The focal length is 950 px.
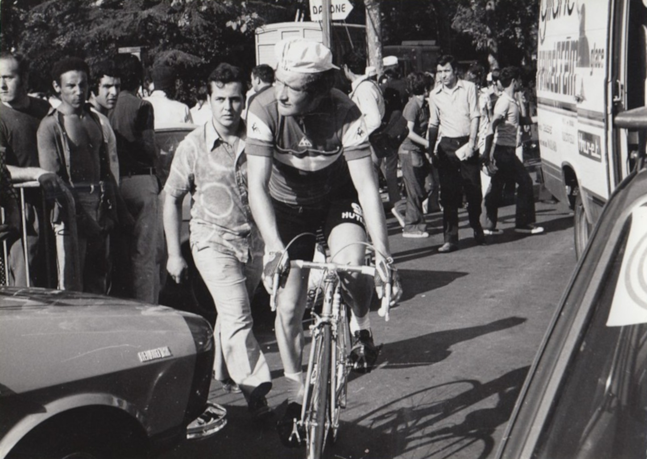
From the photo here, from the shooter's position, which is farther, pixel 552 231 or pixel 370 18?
pixel 370 18

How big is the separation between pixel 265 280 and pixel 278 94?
0.90m

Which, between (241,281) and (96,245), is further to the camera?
(96,245)

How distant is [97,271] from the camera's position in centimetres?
651

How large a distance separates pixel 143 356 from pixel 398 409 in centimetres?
216

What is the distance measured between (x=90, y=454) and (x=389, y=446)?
1849 millimetres

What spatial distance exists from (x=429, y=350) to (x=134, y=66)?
3072 mm

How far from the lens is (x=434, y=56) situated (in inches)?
1480

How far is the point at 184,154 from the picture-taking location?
5219 mm

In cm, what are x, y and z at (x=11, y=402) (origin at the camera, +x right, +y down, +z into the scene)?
(-97, 54, 297)

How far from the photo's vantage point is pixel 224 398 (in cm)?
559

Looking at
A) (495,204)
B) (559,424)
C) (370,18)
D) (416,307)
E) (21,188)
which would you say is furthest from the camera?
(370,18)

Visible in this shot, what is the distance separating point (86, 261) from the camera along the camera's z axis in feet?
20.9

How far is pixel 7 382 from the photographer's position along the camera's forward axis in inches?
117

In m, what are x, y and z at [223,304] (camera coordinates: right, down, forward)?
(-0.53, 0.40, 5.07)

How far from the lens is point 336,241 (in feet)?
14.5

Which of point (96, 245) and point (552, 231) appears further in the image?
point (552, 231)

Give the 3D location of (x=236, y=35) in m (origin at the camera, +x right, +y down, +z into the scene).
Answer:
(-2.63, -5.86, 28.89)

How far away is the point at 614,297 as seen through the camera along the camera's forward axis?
181 cm

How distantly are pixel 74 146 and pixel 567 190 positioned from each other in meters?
4.82

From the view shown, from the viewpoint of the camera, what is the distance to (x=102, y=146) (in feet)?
21.2

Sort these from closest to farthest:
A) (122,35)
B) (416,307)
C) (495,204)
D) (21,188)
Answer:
(21,188) → (416,307) → (495,204) → (122,35)

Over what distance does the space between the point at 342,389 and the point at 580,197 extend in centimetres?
457
